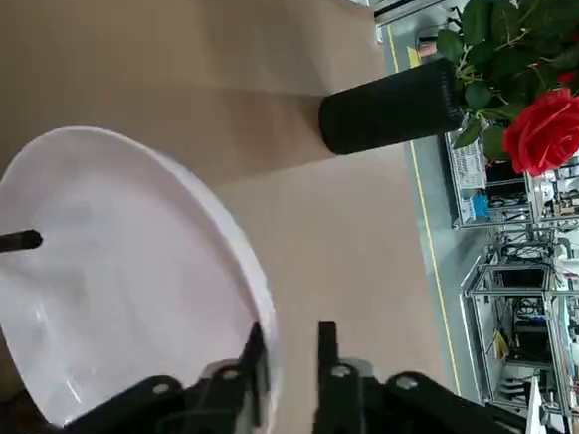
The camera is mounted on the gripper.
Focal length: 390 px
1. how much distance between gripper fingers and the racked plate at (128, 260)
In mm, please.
From the fingertips, the distance to the racked plate at (128, 260) comes to 82mm.
